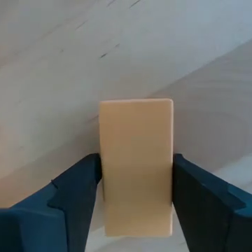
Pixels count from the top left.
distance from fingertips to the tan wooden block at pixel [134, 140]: 0.022 m
